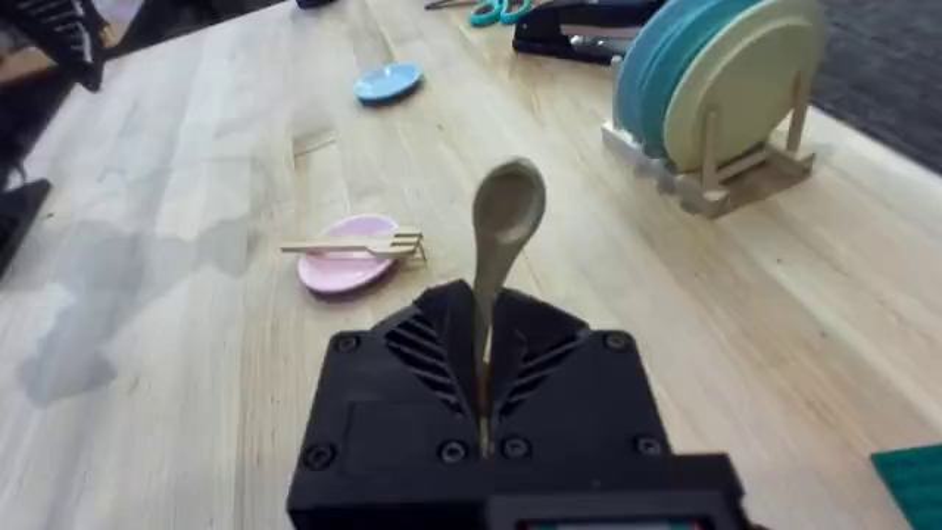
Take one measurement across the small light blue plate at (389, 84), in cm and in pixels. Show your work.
True size ~ 7.5 cm
Edges: (357, 95), (419, 69)
Size in pixels = sqrt((419 - 357)**2 + (95 - 69)**2) = 67 px
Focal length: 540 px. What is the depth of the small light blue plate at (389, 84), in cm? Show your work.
Depth = focal length * true size / size in pixels = 540 * 7.5 / 67 = 60.4 cm
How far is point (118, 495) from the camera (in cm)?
30.0
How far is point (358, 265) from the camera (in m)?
0.387
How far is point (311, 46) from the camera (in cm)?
76.2
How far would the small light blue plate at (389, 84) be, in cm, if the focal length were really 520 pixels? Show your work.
Depth = focal length * true size / size in pixels = 520 * 7.5 / 67 = 58.2 cm
